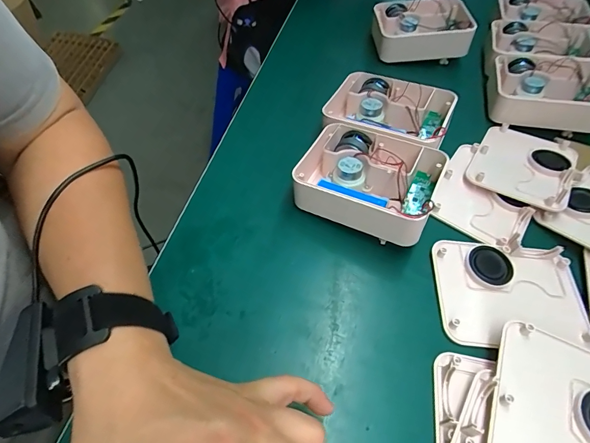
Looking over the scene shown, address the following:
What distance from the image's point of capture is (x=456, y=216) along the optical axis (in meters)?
0.388

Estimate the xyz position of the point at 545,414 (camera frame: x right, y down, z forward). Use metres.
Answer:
(0.172, 0.132, 0.264)

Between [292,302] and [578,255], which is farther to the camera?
[578,255]

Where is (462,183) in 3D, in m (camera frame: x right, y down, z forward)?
(0.182, -0.041, 0.413)

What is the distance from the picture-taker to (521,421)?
25.8 cm

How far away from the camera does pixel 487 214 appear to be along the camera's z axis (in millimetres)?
392

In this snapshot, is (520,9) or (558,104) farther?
(520,9)

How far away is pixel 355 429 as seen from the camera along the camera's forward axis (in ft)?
0.890

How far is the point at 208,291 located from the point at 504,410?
234mm

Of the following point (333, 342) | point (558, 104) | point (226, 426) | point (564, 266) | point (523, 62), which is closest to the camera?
point (226, 426)

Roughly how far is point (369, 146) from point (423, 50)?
244mm

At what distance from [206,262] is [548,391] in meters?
0.281

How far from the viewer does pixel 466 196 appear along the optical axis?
40.5cm

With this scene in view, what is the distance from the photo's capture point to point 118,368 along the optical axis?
0.634ft

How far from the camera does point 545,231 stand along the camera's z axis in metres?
0.382

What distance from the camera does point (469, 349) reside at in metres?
0.309

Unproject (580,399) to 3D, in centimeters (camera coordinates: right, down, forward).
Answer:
(19.8, 12.3, 26.8)

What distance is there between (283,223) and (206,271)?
0.091 meters

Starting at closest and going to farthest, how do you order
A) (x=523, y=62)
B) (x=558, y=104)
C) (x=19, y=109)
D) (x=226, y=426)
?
(x=226, y=426)
(x=19, y=109)
(x=558, y=104)
(x=523, y=62)

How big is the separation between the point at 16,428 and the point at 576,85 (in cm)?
62.6

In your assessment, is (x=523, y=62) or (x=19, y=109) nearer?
(x=19, y=109)

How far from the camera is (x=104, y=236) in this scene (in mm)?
254

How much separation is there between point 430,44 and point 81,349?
0.544 m
